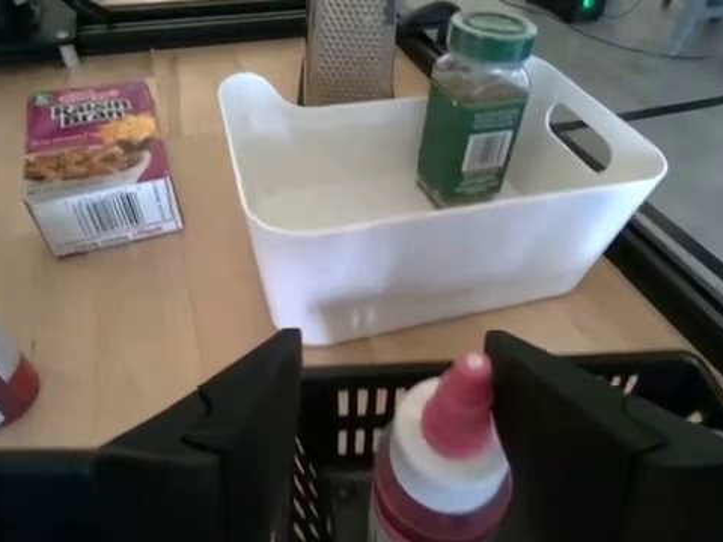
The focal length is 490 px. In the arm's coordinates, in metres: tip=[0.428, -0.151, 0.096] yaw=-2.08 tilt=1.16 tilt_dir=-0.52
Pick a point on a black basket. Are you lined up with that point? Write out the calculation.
Black basket: pixel (323, 414)
Spot straight below the gripper: (371, 520)
Gap right in the image ~ -0.019 m
Gap up in the image ~ 0.025 m
Image right, in the arm's axes = (cos(yaw), sin(yaw)) = (cos(-2.08), sin(-2.08)) = (-0.487, -0.873)
Image up, in the arm's axes = (-sin(yaw), cos(yaw)) = (0.873, -0.487)
Move = gap right * image right + gap up * image up = -0.019 * (-0.487, -0.873) + 0.025 * (0.873, -0.487) = (0.031, 0.004) m
Target = tip + move = (0.428, -0.151) + (0.031, 0.004) = (0.459, -0.147) m
Distance to move = sqrt(0.031**2 + 0.004**2) = 0.031 m
Lined up (within 0.02 m)? 0.031 >= 0.02, so no
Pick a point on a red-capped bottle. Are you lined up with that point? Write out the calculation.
Red-capped bottle: pixel (442, 461)
Spot straight below the gripper: (371, 520)
Gap right in the image ~ 0.010 m
Gap up in the image ~ -0.018 m (as if seen from straight overhead; perspective puts the point's pixel above the landing spot)
Image right, in the arm's axes = (cos(yaw), sin(yaw)) = (cos(-2.08), sin(-2.08)) = (-0.487, -0.873)
Image up, in the arm's axes = (-sin(yaw), cos(yaw)) = (0.873, -0.487)
Move = gap right * image right + gap up * image up = 0.010 * (-0.487, -0.873) + (-0.018) * (0.873, -0.487) = (-0.021, 0.000) m
Target = tip + move = (0.428, -0.151) + (-0.021, 0.000) = (0.407, -0.151) m
Distance to move = sqrt((-0.021)**2 + 0.000**2) = 0.021 m
Lined up (within 0.02 m)? 0.021 >= 0.02, so no
